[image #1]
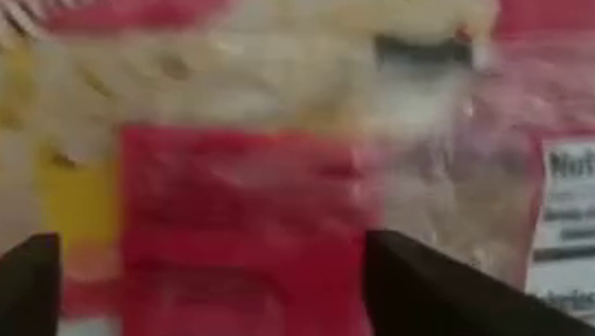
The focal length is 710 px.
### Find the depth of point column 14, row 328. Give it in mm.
roughly 75 mm

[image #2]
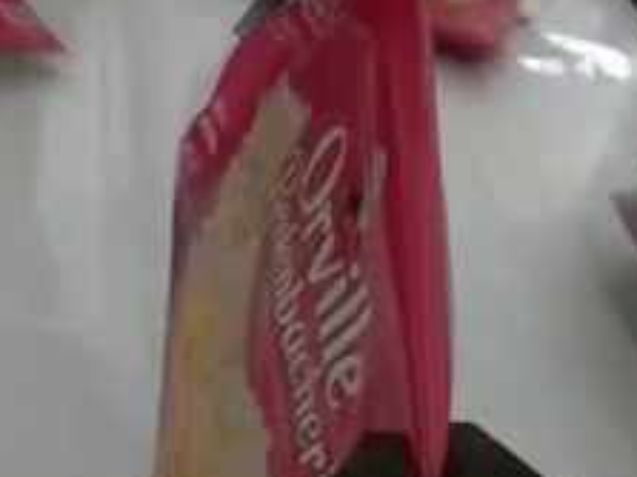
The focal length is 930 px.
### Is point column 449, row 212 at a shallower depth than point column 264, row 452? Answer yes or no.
no

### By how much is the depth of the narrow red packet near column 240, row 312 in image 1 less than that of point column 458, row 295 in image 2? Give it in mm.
202 mm

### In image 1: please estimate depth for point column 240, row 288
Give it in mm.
roughly 113 mm

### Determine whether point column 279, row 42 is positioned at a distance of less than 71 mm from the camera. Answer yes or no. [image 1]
no

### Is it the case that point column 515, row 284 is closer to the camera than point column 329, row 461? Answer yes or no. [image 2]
no

